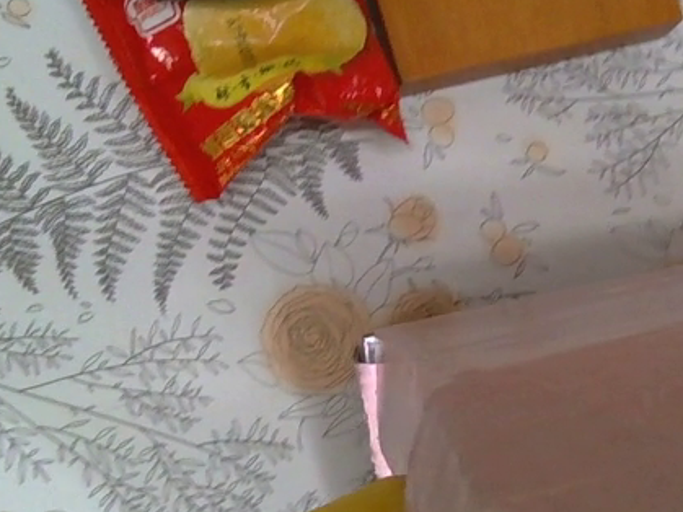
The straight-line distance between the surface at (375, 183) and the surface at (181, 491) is 13.2 centimeters.
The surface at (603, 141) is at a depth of 25.2 centimeters.
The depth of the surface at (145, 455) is 22.9 centimeters.
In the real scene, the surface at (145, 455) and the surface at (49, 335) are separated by 5.4 centimeters, point to point.
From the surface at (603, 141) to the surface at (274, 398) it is 16.6 centimeters.
